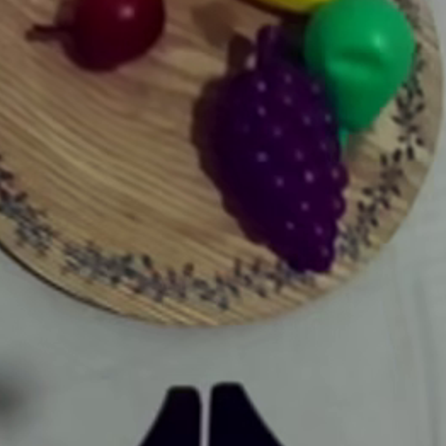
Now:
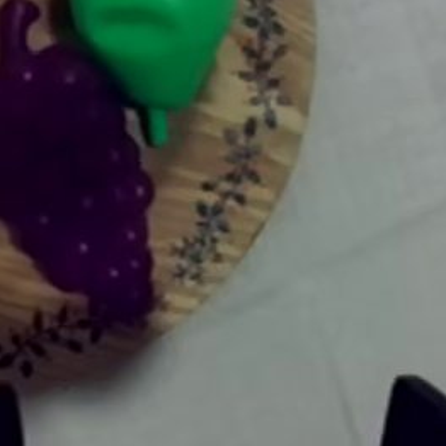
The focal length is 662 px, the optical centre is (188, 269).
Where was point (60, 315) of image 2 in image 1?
[254, 266]
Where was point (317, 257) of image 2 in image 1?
[424, 261]
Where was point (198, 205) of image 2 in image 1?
[358, 203]
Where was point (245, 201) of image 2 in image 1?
[389, 207]
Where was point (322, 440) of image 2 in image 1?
[411, 405]
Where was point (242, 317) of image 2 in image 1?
[371, 296]
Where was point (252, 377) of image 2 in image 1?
[372, 344]
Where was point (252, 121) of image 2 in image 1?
[398, 152]
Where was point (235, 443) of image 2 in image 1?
[353, 397]
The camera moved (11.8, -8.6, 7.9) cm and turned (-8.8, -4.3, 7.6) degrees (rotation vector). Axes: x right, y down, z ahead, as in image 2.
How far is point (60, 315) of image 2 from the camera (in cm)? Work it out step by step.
In image 1: (254, 266)
Lens distortion: small
With the camera's turn undone = (254, 266) rotated by (8.8, 4.3, -7.6) degrees = (298, 151)
Parallax in x = 298 − 60 = 238 px
Pixels from centre = 298 − 188 = 110 px
Depth = (focal length × move right − pixels from centre × move ahead) / parallax = (662 × 11.8 − 110 × 7.9) / 238 = (7811.6 − 869) / 238 = 6942.6 / 238 = 29.2 cm
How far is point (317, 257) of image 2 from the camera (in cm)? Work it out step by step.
In image 1: (424, 261)
Lens distortion: too large to triangulate
Depth ≈ 32.1 cm
